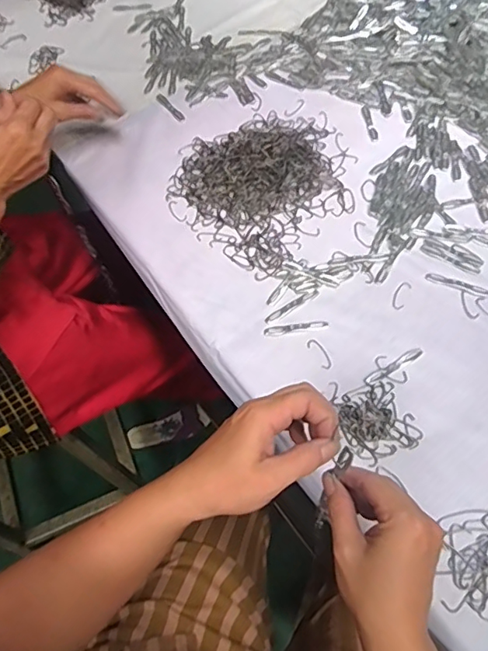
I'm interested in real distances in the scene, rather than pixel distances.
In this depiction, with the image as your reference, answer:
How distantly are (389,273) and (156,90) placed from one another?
1.514ft

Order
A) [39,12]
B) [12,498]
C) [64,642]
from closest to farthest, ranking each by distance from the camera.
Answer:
[64,642] < [39,12] < [12,498]

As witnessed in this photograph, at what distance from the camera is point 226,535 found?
60.5 cm

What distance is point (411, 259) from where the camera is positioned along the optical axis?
601 mm

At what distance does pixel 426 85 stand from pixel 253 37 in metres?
0.285

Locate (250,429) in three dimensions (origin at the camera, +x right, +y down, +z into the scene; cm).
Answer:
(0.4, 7.0, 34.8)

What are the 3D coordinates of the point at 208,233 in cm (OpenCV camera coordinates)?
(-4.4, -11.5, 64.5)

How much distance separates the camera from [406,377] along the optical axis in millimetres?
533

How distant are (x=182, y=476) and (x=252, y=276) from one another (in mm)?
303

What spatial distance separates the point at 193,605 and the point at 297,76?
2.332ft

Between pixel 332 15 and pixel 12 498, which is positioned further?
pixel 12 498

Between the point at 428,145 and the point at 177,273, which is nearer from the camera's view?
the point at 177,273

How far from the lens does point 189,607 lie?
1.689 feet

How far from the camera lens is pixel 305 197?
657mm

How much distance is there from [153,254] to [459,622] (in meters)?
0.489

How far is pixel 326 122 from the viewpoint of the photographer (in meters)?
0.720

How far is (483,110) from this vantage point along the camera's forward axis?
0.695 m

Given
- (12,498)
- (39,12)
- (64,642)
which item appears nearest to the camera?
(64,642)

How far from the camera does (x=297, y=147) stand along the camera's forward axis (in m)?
0.690

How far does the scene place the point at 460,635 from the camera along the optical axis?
423 mm

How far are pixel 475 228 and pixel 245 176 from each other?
28.8 centimetres

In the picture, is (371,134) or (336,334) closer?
(336,334)

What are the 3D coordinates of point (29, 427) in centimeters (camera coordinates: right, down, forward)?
(-28.3, 13.5, 68.4)
